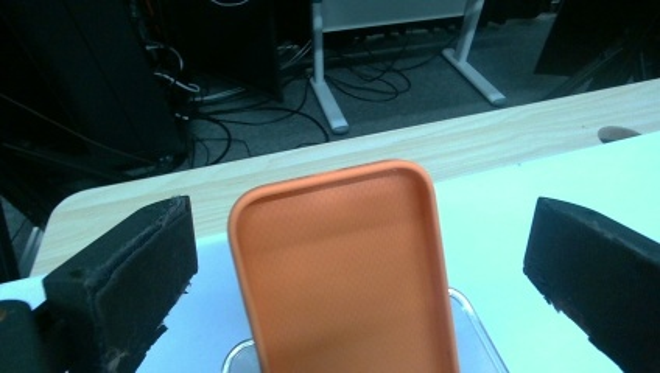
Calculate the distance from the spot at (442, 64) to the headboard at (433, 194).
I can't answer that: there isn't a headboard in the photo.
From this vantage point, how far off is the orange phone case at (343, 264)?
Approximately 0.137 m.
